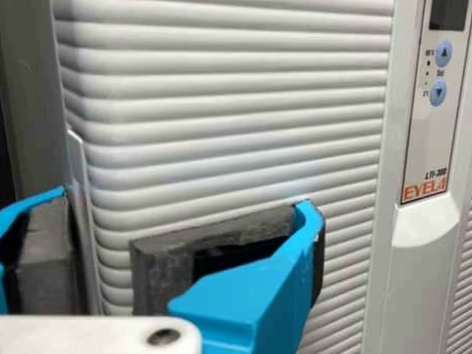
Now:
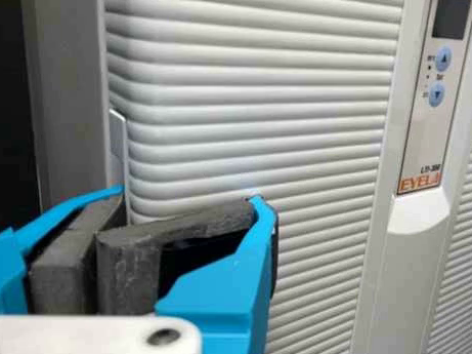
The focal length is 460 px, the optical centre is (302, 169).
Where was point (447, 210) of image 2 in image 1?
[457, 217]
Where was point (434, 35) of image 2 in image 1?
[432, 27]
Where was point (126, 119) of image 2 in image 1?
[83, 141]
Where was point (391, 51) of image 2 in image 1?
[385, 47]
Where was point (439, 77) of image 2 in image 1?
[440, 73]
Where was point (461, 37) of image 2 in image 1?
[461, 28]
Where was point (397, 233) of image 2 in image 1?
[403, 246]
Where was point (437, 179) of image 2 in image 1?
[444, 184]
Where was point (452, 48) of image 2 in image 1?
[452, 41]
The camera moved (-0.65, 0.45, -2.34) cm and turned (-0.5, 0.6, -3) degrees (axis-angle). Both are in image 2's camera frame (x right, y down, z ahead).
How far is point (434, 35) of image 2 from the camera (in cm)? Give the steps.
Same point in image 1: (432, 27)
Lens distortion: small
Without the rotation = (432, 27) rotated by (0.5, -0.6, 3) degrees = (435, 30)
Shift in y = 30 − 35 = -5 px, too small to triangulate
Depth by eye ≈ 25.0 cm
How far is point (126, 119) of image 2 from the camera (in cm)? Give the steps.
Same point in image 1: (83, 141)
Lens distortion: small
Without the rotation = (83, 141) rotated by (0.5, -0.6, 3) degrees = (79, 125)
Shift in x = 79 − 126 = -47 px
Pixels from centre = 79 − 302 = -223 px
Depth = (focal length × move right − pixels from centre × move ahead) ÷ shift = (460 × (-0.65) − (-223) × (-2.34)) ÷ (-47) = (-299 − 521.82) ÷ (-47) = -820.82 ÷ (-47) = 17.5 cm
